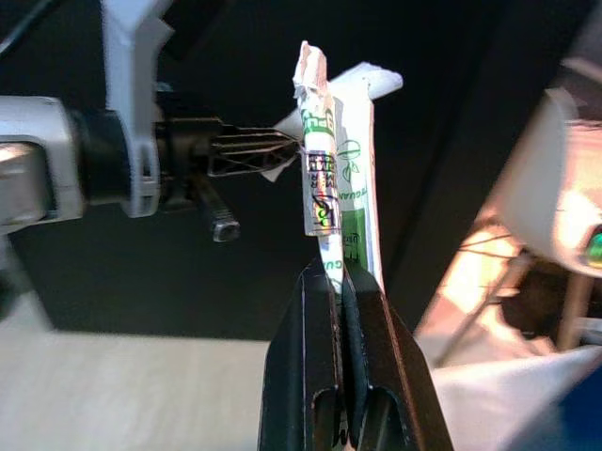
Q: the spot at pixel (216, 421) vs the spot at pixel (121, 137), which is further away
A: The spot at pixel (216, 421) lies farther out.
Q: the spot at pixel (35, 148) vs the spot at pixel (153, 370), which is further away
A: The spot at pixel (153, 370) lies farther out.
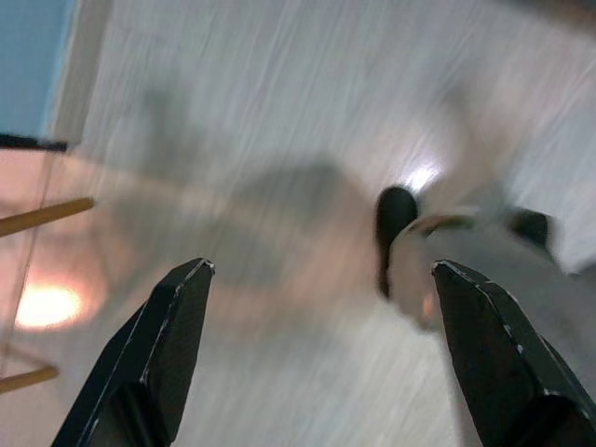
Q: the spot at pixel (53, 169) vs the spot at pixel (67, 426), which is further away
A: The spot at pixel (53, 169) lies farther out.
